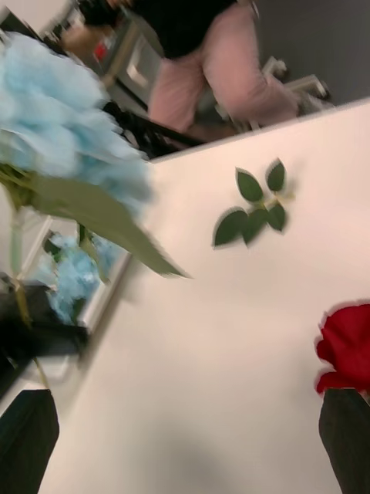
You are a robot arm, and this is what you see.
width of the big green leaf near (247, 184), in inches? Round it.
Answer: approximately 1 in
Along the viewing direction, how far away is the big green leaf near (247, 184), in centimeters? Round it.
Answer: approximately 44 cm
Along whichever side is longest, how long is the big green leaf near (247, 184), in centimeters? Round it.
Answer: approximately 6 cm
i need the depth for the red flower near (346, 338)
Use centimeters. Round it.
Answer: approximately 23 cm
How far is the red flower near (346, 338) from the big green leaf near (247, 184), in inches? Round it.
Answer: approximately 11 in
